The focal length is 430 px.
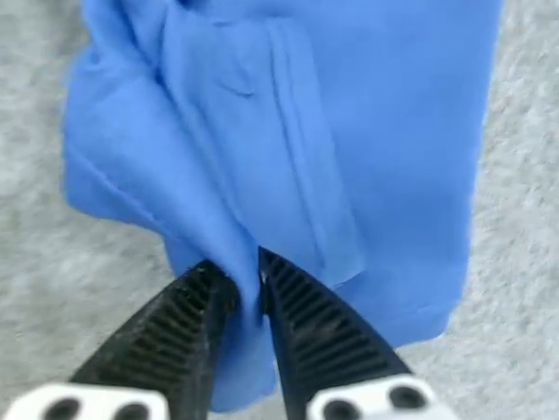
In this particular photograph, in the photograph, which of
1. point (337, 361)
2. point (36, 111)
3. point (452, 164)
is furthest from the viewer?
point (452, 164)

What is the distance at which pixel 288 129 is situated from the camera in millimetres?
151

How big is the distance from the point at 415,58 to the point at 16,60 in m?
0.13

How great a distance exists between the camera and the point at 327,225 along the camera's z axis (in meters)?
0.17

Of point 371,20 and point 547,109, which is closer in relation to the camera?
point 371,20

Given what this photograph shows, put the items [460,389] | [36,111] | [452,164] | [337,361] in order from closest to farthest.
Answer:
[337,361], [36,111], [452,164], [460,389]

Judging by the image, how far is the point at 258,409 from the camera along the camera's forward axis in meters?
0.23

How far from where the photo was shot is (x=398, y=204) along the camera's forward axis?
0.572 ft

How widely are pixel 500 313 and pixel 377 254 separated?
117mm

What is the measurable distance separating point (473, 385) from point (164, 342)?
0.25 meters

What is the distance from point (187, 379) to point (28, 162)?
10.4 centimetres

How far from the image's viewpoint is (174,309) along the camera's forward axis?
4.03 inches

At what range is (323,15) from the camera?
0.468 feet

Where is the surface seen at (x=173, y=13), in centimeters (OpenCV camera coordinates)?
(-3.2, -5.9, 12.9)

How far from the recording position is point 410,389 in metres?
0.08

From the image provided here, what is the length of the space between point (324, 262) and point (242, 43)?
0.287 feet

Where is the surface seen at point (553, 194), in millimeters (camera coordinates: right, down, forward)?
(142, -8, 224)

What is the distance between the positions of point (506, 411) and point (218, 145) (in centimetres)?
28.1

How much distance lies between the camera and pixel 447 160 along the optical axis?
6.74 inches

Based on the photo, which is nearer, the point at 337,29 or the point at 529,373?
the point at 337,29

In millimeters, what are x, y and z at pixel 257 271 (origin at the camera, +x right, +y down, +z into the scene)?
(-7, 19, 130)

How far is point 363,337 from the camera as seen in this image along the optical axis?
0.09m

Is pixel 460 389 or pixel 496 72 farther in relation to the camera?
pixel 460 389
